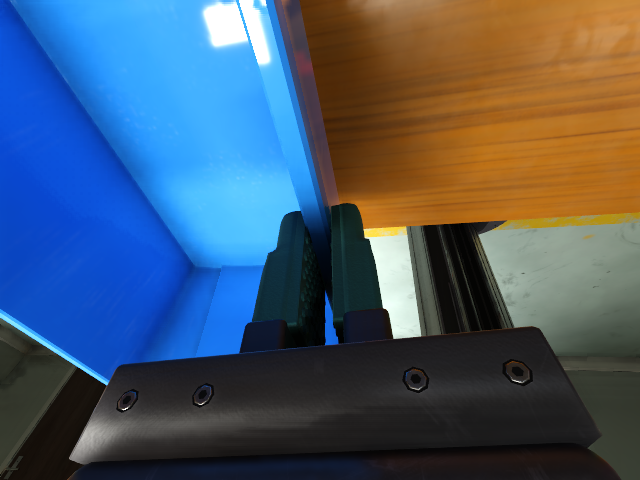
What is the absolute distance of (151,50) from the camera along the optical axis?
19.8 centimetres

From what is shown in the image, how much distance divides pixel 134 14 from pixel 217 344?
25.1 centimetres

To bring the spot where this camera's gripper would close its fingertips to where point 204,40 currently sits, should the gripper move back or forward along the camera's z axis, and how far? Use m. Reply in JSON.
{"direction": "forward", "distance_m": 0.059}

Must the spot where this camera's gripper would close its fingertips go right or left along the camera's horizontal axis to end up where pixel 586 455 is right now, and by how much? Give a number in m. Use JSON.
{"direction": "right", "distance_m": 0.036}

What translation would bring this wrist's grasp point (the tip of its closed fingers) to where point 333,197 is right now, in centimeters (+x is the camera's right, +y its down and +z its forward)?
(0.6, -3.1, 8.2)

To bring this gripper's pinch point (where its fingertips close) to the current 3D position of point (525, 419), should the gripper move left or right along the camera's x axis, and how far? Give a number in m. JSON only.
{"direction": "right", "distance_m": 0.030}

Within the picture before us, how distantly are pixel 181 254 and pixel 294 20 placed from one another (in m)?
0.26

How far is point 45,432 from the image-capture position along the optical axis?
2557 millimetres

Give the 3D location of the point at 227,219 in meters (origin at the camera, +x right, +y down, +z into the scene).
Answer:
(-0.088, -0.019, 0.291)

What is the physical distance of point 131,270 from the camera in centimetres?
26.7

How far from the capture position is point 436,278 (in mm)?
848

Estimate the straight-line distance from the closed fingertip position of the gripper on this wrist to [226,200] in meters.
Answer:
0.17

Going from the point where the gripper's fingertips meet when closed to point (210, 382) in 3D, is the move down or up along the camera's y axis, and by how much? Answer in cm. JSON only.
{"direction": "down", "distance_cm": 2.9}

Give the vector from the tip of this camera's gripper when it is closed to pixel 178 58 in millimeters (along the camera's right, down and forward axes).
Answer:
(-95, -119, 68)

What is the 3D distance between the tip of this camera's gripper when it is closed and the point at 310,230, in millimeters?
23

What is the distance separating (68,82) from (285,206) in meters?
0.18

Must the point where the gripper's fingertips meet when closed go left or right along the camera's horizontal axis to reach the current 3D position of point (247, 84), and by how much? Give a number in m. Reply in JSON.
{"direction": "left", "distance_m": 0.052}

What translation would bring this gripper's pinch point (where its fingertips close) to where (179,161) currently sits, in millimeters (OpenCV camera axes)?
(-119, -66, 122)

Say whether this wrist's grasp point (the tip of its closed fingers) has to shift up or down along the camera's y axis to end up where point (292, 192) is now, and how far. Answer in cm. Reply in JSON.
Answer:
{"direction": "up", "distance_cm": 4.1}

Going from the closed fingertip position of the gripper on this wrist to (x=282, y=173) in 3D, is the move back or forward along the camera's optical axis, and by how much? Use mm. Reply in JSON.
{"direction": "forward", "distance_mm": 119}
